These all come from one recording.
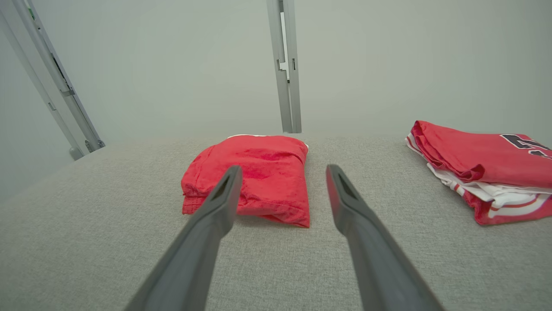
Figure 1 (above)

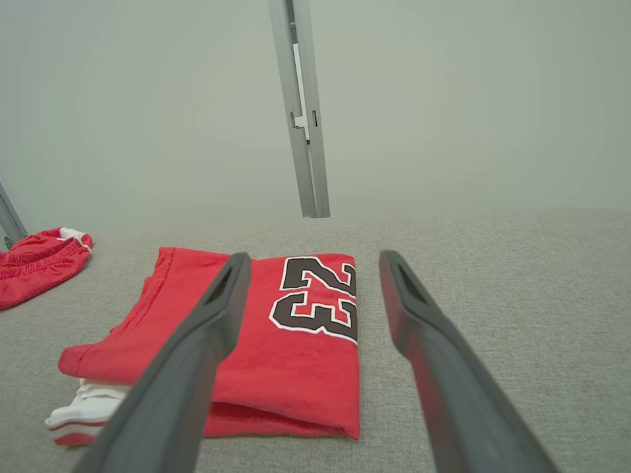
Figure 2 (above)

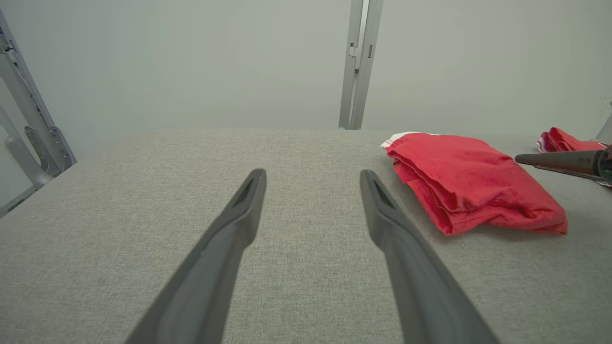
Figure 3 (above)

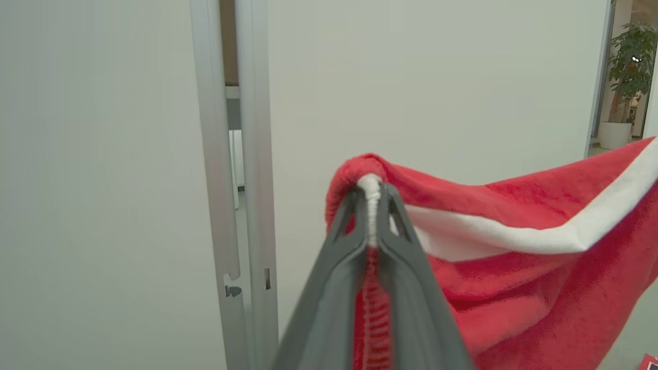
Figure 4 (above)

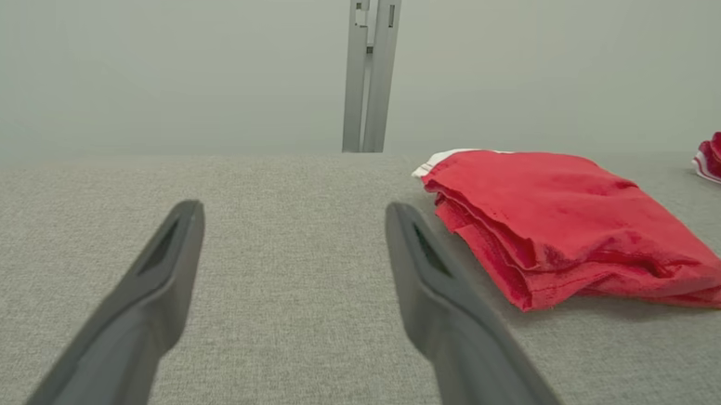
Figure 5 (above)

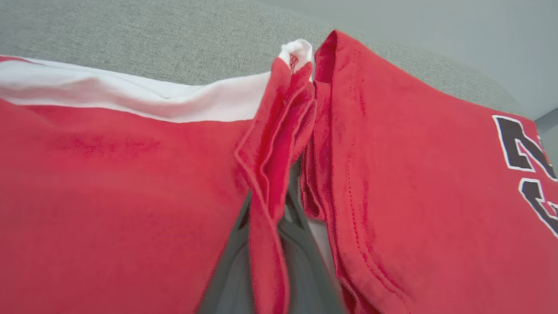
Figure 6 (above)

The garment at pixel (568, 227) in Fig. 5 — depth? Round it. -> 32 centimeters.
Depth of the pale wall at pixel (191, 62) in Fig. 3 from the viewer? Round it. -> 69 centimeters.
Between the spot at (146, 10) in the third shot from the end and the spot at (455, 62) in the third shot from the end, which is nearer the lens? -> The spot at (146, 10) in the third shot from the end.
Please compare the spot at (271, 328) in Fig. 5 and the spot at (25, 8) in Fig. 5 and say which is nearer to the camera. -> The spot at (271, 328) in Fig. 5.
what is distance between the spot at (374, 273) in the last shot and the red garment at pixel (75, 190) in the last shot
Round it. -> 13 centimeters.
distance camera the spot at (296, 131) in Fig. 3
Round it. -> 47 centimeters.
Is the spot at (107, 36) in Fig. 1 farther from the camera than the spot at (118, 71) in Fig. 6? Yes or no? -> Yes.
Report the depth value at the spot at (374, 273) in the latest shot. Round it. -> 11 centimeters.
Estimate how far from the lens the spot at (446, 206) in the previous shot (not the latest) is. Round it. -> 34 centimeters.
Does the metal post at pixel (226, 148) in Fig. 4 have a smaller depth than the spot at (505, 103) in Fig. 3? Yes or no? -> Yes.
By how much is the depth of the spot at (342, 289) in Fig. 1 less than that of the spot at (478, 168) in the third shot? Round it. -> 7 centimeters.
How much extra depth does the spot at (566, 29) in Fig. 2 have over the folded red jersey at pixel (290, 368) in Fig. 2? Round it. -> 37 centimeters.
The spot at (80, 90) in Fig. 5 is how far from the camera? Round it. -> 72 centimeters.
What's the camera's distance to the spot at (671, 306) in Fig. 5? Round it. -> 33 centimeters.
